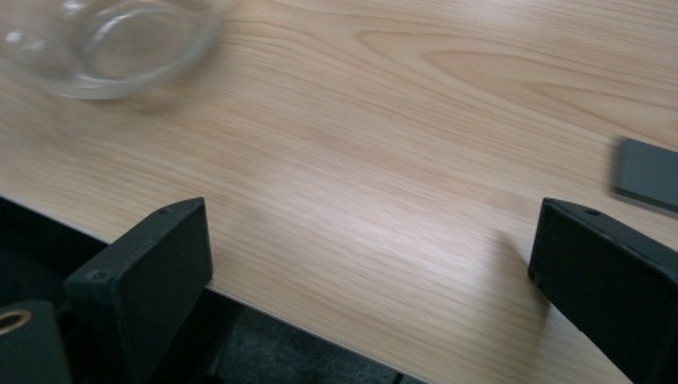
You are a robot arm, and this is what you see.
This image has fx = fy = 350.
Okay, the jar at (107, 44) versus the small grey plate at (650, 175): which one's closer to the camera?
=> small grey plate
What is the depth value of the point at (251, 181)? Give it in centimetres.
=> 11
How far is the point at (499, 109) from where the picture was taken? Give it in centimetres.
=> 12
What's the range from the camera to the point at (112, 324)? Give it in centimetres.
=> 6
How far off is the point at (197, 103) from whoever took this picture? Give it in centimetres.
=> 13
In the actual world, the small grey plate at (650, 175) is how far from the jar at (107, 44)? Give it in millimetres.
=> 202
